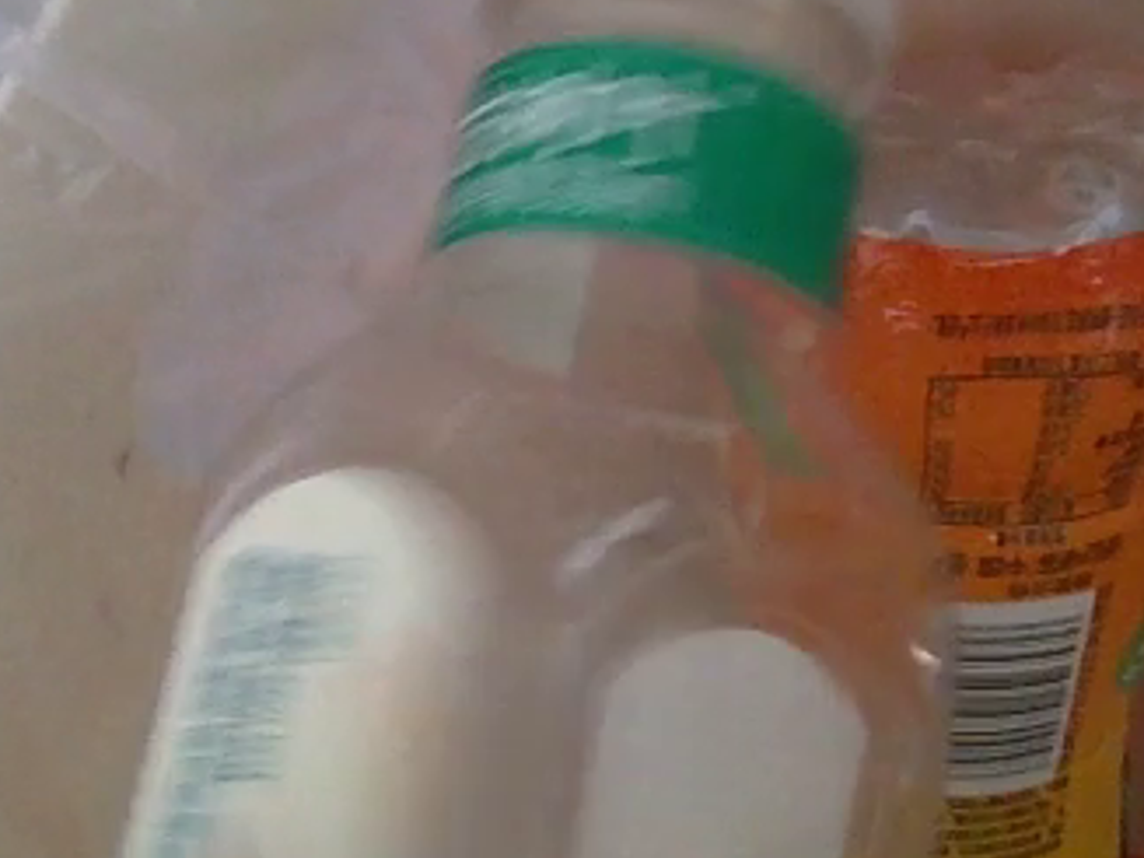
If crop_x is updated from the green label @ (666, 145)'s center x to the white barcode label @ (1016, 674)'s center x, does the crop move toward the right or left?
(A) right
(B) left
(A) right
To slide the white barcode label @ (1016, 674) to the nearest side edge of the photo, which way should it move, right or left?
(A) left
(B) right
(B) right
